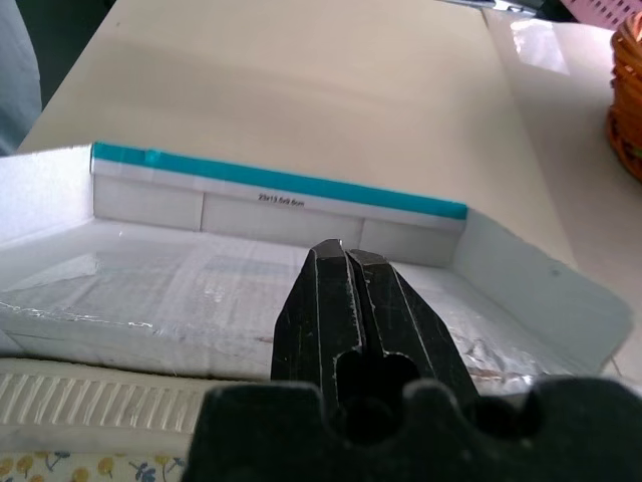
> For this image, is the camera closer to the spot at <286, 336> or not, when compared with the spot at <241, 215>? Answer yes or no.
yes
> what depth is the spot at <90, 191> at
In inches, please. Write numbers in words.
seven inches
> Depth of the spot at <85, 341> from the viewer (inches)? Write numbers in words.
four inches
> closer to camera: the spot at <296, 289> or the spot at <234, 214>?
the spot at <296, 289>
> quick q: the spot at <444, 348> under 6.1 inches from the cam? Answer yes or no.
yes
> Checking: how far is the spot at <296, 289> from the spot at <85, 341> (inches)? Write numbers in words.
three inches
